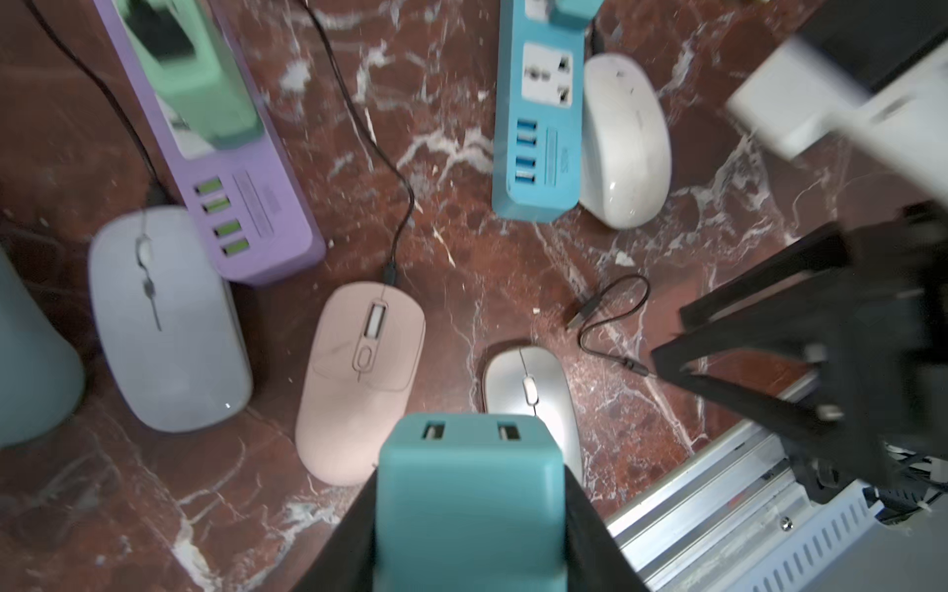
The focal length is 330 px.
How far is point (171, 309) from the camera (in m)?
0.17
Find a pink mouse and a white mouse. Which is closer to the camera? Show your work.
Pink mouse: at (358, 380), depth: about 17.2 cm
White mouse: at (626, 142), depth: about 21.4 cm
Depths: 17.2 < 21.4
Answer: pink mouse
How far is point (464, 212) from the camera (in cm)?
22.6
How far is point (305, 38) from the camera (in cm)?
21.0
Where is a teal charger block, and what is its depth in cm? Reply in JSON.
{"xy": [470, 460], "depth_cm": 7.0}
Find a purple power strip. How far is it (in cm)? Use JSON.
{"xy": [230, 154], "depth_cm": 16.9}
